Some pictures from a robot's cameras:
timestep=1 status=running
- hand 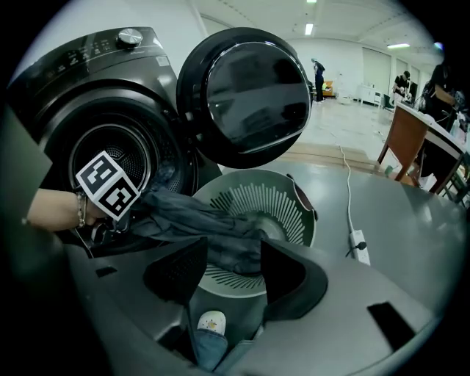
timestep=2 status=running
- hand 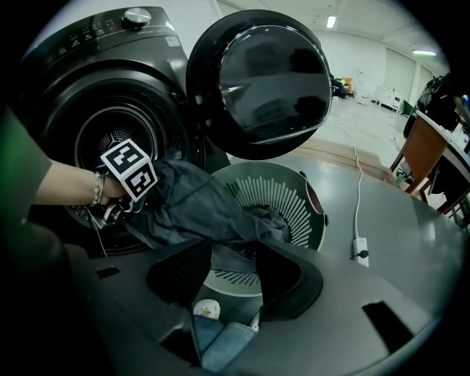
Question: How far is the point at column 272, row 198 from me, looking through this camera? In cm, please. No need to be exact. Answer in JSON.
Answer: {"estimate_cm": 42}

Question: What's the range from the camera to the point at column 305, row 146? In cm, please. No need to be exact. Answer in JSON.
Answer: {"estimate_cm": 88}

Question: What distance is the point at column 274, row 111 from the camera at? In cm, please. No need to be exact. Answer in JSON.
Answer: {"estimate_cm": 25}

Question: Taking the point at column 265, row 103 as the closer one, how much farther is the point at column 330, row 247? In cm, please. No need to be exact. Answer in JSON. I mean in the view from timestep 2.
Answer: {"estimate_cm": 9}

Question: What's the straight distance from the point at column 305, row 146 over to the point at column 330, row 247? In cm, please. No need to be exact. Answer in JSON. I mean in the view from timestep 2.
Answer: {"estimate_cm": 85}

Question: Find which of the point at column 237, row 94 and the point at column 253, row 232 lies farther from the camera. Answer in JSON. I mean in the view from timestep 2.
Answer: {"estimate": "point at column 253, row 232"}

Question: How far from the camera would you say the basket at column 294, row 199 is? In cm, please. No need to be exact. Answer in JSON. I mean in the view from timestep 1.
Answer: {"estimate_cm": 29}

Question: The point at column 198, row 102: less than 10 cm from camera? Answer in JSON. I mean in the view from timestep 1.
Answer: {"estimate": false}

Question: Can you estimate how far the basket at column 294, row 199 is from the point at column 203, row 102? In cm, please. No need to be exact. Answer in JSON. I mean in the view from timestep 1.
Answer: {"estimate_cm": 35}

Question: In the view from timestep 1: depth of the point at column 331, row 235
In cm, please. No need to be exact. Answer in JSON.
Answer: {"estimate_cm": 35}

